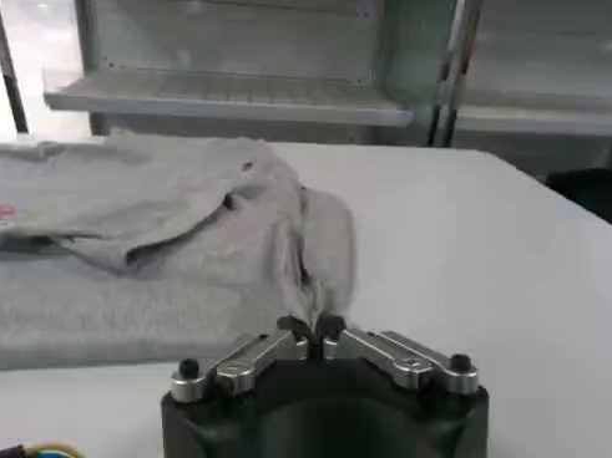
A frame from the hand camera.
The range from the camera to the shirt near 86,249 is 0.26 meters.
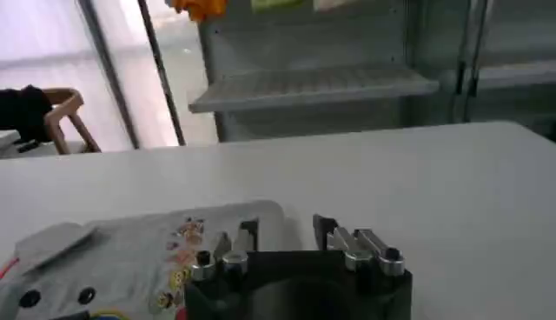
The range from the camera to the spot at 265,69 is 1.37 meters.
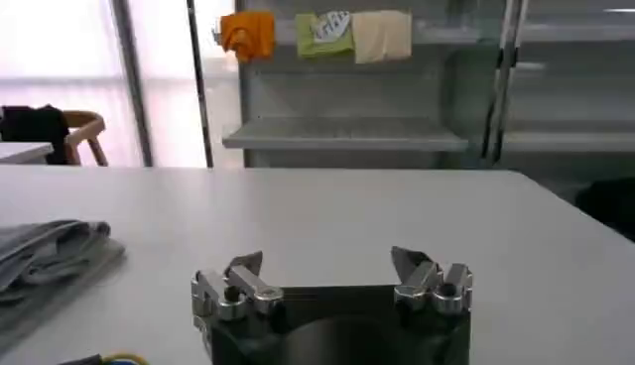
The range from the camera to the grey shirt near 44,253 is 0.33 meters.
